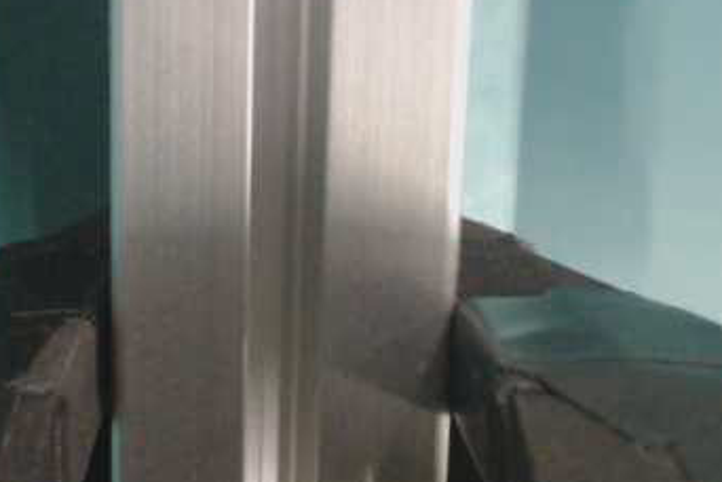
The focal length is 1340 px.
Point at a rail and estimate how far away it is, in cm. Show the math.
Pixel: (286, 94)
Endpoints: (115, 147), (461, 147)
Apparent size = 461 - 115 = 346 px
Real size ≈ 2.8 cm
Distance from the camera = focal length · real size / apparent size = 1340 · 2.8 / 346 = 10.8 cm
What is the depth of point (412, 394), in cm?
11.3
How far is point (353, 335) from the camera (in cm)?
11.2
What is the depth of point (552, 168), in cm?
15.5
